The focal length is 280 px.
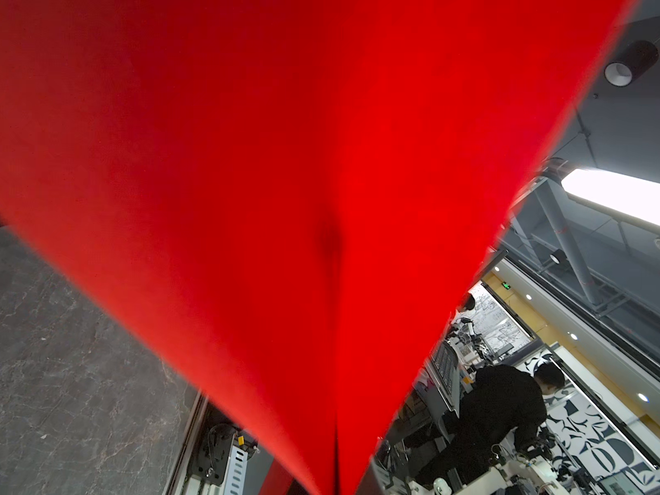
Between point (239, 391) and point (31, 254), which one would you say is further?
point (31, 254)

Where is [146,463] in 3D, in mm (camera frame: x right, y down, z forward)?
(-295, 324, 454)

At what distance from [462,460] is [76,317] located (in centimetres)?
65.9

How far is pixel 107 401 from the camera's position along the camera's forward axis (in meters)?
0.464

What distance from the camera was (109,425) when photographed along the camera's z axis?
17.60 inches

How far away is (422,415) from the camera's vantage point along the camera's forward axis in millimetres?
2798

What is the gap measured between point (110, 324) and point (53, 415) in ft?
0.542

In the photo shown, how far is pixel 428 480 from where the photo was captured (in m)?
1.665

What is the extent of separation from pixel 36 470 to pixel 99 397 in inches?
4.10

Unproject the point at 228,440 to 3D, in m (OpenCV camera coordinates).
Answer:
(-0.028, 0.051, 0.079)

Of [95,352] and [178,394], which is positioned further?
[178,394]

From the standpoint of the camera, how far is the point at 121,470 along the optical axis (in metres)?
0.426

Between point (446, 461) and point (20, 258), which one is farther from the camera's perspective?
point (20, 258)

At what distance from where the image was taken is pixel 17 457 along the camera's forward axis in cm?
35.7

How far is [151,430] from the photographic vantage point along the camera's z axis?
0.487 m

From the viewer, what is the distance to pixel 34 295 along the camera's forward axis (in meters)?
0.477

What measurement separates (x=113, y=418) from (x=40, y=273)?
0.903 feet
